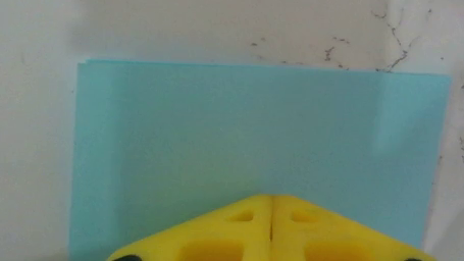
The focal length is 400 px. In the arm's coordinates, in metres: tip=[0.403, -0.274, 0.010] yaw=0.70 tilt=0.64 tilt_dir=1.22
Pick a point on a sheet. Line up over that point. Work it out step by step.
Sheet: at (249, 135)
Where the gripper would land: (271, 216)
Gap right in the image ≈ -0.007 m
Gap up in the image ≈ 0.021 m
Image right, in the arm's axes = (cos(yaw), sin(yaw)) = (cos(0.70), sin(0.70)) = (0.765, 0.644)
Image up, in the arm's axes = (-sin(yaw), cos(yaw)) = (-0.644, 0.765)
Move = gap right × image right + gap up × image up = -0.007 × (0.765, 0.644) + 0.021 × (-0.644, 0.765) = (-0.019, 0.012) m
Target = tip + move = (0.403, -0.274) + (-0.019, 0.012) = (0.384, -0.262) m
Distance to move = √((-0.019)² + 0.012²) = 0.022 m
Lined up to begin with (within 0.02 m)? 0.022 ≥ 0.02, so no
